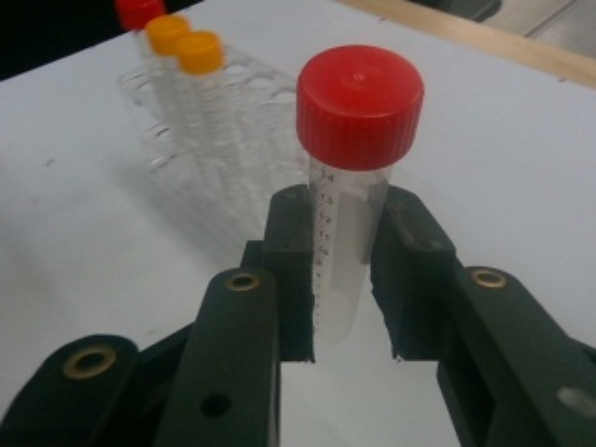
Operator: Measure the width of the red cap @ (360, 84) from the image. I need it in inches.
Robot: 0.7
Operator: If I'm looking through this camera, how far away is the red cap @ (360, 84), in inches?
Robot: 2.4
